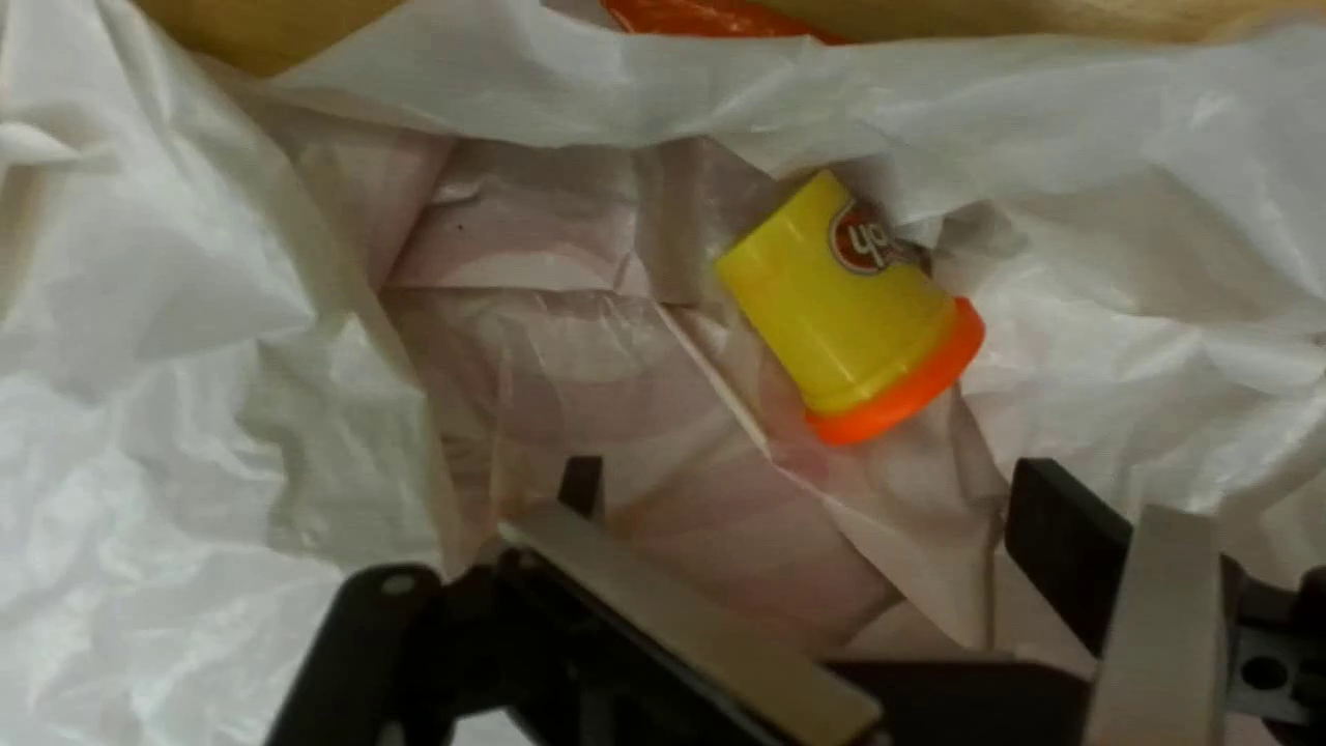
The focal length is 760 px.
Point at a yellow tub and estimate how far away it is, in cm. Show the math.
Position in the image: (844, 300)
Endpoints: (764, 220), (925, 407)
Apparent size = √((925 - 764)² + (407 - 220)²) = 247 px
Physical size ≈ 5.7 cm
Distance from the camera = focal length · physical size / apparent size = 760 · 5.7 / 247 = 17.5 cm
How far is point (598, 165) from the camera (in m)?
0.191
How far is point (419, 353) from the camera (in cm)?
21.9
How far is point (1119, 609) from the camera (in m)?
0.097
